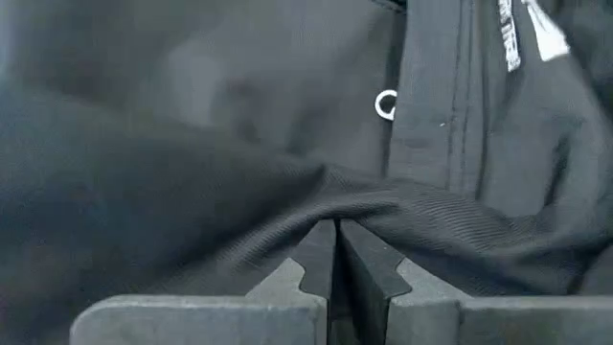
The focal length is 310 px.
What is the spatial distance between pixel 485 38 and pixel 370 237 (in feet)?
0.404

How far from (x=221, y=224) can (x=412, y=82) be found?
102 millimetres

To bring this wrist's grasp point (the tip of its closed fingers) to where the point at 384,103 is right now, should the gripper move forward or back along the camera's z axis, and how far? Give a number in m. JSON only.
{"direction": "forward", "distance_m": 0.044}

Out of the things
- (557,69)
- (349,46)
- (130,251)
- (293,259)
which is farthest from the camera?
(349,46)

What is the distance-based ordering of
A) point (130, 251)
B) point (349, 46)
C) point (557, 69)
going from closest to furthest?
1. point (130, 251)
2. point (557, 69)
3. point (349, 46)

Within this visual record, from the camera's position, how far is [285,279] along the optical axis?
6.2cm

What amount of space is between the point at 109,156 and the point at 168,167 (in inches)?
0.81

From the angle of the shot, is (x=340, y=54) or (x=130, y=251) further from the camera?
(x=340, y=54)

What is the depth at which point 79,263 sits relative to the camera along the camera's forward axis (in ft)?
0.348

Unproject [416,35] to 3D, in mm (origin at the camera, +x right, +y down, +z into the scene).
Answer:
(51, -66, 146)

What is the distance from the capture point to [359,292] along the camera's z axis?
7.7cm

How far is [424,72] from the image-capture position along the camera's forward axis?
0.459 feet

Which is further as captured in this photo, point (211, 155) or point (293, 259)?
point (211, 155)

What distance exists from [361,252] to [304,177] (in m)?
0.044

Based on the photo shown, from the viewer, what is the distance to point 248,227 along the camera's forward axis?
0.367 feet

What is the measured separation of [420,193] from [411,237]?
0.057 ft

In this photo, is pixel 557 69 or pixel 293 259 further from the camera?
pixel 557 69

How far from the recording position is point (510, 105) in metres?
0.138

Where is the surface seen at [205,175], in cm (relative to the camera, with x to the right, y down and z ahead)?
(-3.7, 0.0, 11.0)

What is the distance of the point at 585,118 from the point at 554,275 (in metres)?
0.065

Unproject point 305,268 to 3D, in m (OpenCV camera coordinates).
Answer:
(-0.001, 0.020, 0.066)

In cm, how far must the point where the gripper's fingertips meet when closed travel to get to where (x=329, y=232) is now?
2.1

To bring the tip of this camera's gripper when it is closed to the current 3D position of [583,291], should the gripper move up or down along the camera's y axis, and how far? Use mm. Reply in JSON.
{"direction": "down", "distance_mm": 21}

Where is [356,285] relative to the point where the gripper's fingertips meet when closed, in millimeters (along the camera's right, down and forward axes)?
(2, 9, -31)

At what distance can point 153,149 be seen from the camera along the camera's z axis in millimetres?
110

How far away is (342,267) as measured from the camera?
0.092 m

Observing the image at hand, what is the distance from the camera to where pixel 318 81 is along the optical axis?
15.8 centimetres
